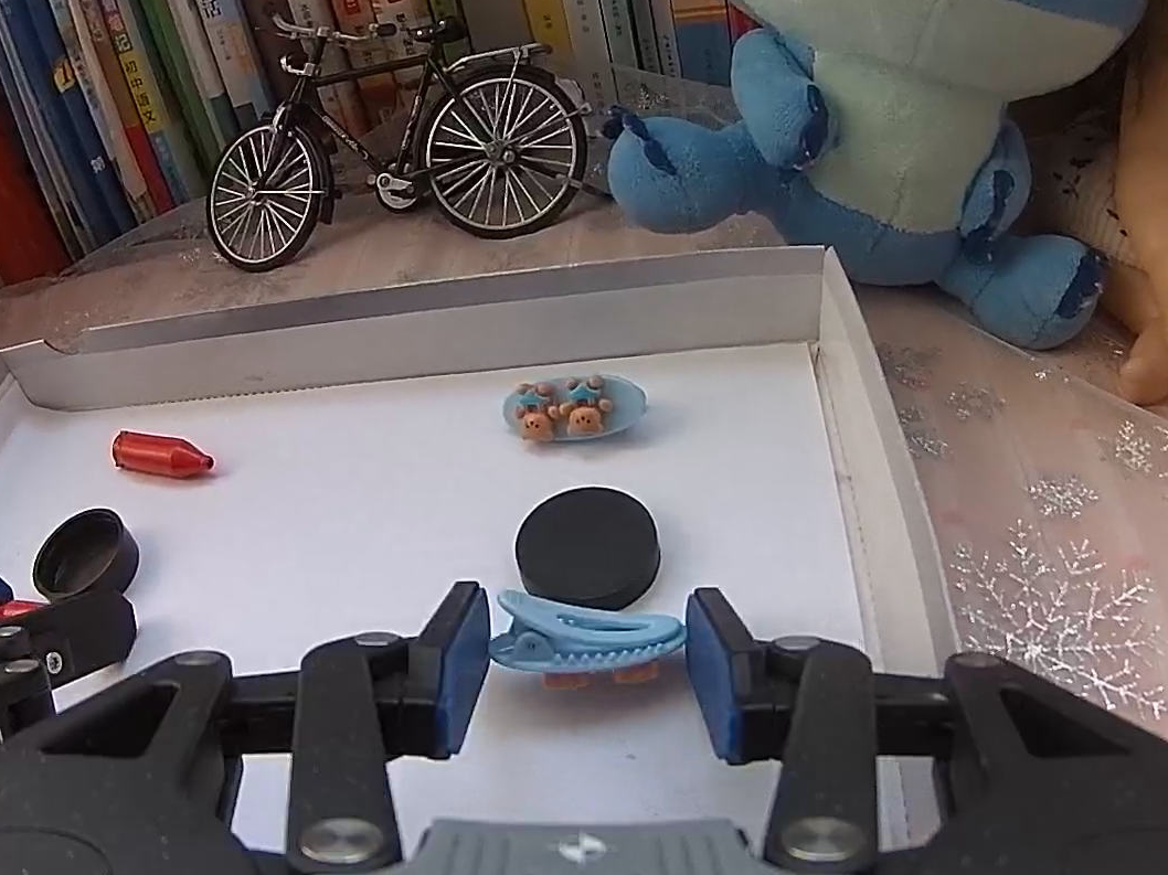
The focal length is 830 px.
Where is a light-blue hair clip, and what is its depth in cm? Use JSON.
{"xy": [585, 648], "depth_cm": 15.4}
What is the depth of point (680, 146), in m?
0.22
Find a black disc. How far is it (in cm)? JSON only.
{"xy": [591, 554], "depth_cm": 18.7}
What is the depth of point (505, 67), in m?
0.31
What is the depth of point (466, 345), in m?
0.24
